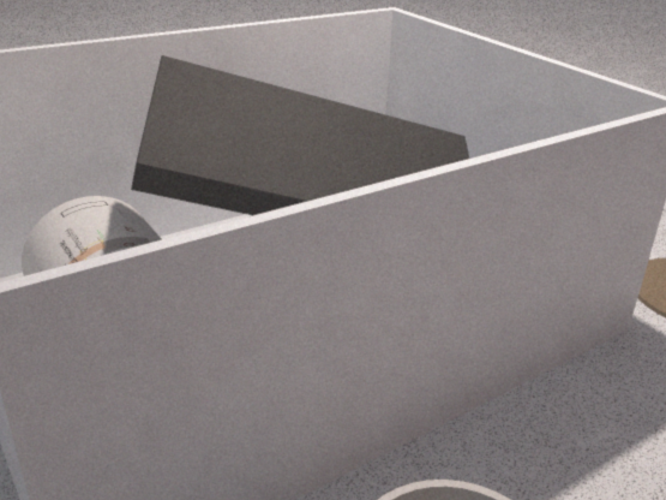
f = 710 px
* **the box at (271, 143) z distance from camera:** 0.424 meters
* **point (627, 159) camera depth:** 0.411 meters
* **point (325, 88) depth estimate:** 0.630 meters
* **3D distance between point (75, 75) and the box at (271, 143):** 0.179 meters
* **point (72, 358) range from camera:** 0.263 meters
